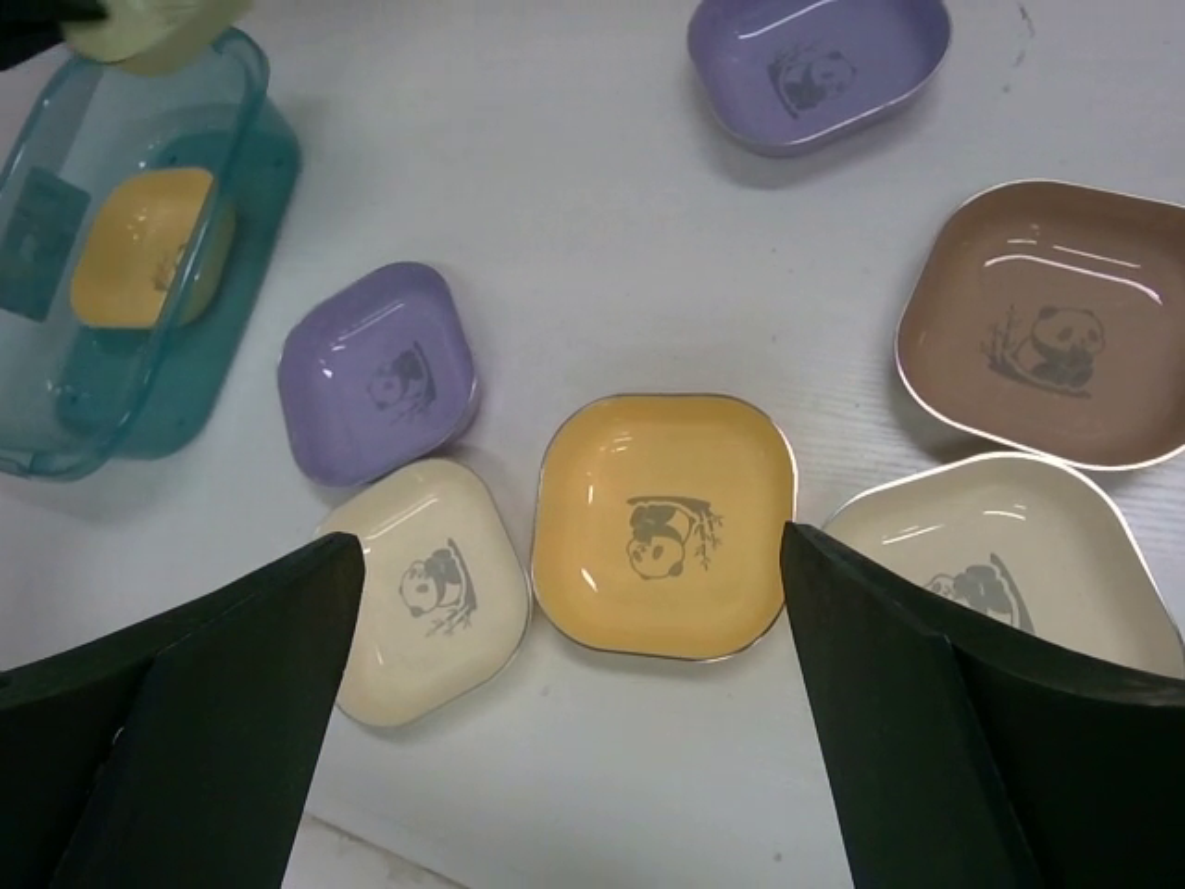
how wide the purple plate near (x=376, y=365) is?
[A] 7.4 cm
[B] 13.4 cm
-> B
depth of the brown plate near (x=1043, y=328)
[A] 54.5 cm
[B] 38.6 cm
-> B
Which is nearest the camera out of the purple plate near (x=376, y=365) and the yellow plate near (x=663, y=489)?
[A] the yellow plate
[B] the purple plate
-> A
